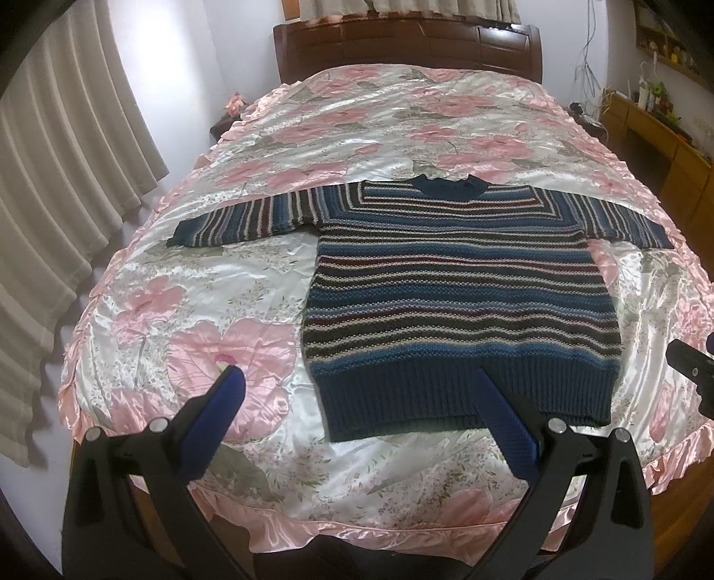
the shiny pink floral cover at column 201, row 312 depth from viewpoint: 39.9 cm
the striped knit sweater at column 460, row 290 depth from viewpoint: 38.8 cm
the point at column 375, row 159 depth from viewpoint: 68.5 cm
